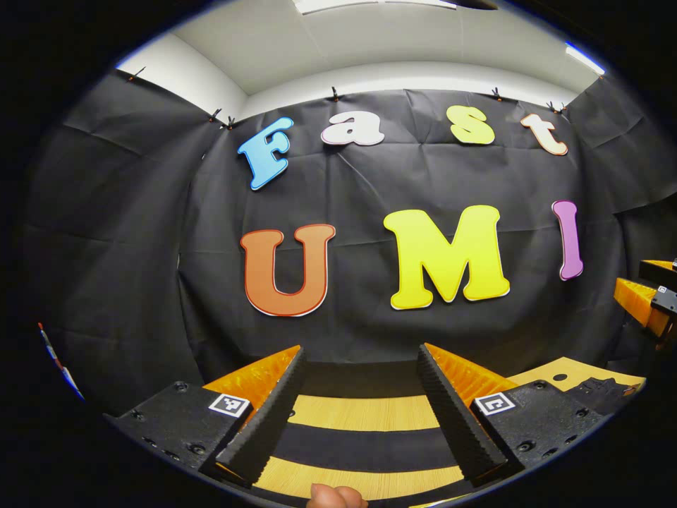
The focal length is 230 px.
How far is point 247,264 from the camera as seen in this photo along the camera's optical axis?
608 mm

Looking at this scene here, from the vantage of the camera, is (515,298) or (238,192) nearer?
(515,298)

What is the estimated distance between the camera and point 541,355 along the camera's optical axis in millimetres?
448

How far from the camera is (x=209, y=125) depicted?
2.233ft

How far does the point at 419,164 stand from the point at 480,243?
0.309m

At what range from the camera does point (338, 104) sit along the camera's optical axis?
68.4 centimetres

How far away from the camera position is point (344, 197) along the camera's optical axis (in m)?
0.601

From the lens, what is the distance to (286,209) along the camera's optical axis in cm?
62.4

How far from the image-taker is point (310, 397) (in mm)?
573

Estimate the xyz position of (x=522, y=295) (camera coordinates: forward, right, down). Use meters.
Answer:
(0.466, 0.511, 0.135)

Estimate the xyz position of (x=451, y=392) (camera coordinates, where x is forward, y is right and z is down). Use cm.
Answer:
(7.2, 4.7, 7.0)

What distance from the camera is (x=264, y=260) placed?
0.603 m

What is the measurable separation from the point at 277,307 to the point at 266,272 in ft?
0.362

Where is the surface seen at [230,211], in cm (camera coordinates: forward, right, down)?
(66.2, -35.1, -15.5)

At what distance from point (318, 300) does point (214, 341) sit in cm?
40.7

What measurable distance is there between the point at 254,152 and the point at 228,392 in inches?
31.69

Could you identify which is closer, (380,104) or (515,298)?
(515,298)

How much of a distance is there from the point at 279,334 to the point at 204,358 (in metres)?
0.339

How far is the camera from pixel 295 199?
626 millimetres

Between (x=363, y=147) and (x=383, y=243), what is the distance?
1.137ft
